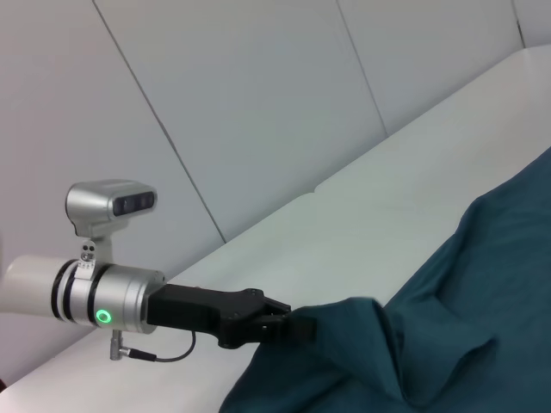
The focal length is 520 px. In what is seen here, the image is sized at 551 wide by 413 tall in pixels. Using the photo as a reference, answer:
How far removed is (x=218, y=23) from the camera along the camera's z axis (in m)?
0.843

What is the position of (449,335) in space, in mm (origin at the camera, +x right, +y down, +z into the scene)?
(140, 105, 434)

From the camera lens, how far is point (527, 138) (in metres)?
0.726

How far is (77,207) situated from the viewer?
0.451 m

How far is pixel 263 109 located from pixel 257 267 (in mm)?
297

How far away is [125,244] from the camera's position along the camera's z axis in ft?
2.789

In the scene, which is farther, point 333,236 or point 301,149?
point 301,149

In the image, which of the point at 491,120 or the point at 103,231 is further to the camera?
the point at 491,120

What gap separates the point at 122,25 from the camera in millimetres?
783

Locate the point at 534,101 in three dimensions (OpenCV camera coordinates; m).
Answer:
(0.402, -0.170, 0.834)

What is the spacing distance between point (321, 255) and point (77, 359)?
15.30 inches

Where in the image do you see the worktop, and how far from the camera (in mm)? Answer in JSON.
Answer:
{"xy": [412, 224], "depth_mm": 658}

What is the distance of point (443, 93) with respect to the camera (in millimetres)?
1073

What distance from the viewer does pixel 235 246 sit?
0.872 meters

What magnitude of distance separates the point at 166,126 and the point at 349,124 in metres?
0.347

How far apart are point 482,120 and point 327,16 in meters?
0.321

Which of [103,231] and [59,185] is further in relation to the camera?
[59,185]

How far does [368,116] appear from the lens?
3.296 feet
